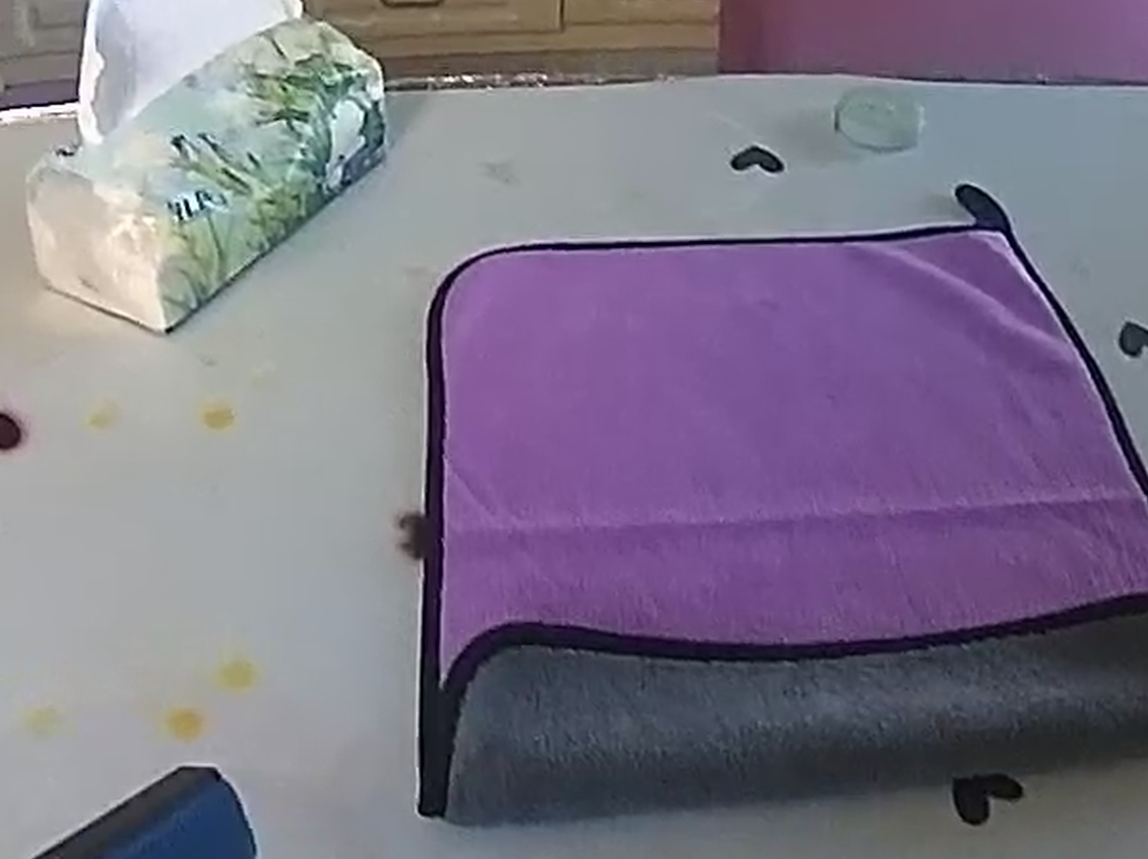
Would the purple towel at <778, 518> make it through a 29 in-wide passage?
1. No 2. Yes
2
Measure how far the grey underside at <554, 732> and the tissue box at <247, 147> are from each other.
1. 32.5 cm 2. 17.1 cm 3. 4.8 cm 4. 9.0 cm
1
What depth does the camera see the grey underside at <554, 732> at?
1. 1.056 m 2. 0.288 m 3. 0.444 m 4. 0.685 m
3
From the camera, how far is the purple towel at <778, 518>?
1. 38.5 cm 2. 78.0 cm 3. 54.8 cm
3
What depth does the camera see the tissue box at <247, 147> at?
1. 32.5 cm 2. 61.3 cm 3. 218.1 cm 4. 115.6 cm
2
